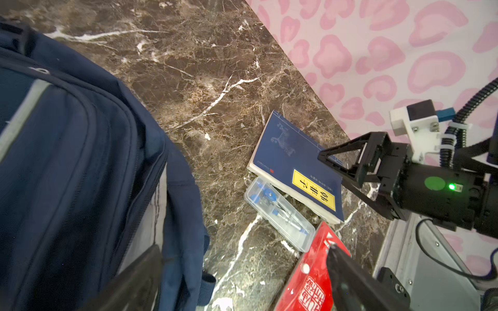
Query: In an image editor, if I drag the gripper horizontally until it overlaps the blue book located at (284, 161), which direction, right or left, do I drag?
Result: right
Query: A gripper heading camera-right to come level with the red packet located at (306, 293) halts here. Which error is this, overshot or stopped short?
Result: stopped short
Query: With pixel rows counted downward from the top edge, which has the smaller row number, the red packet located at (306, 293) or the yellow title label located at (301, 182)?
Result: the yellow title label
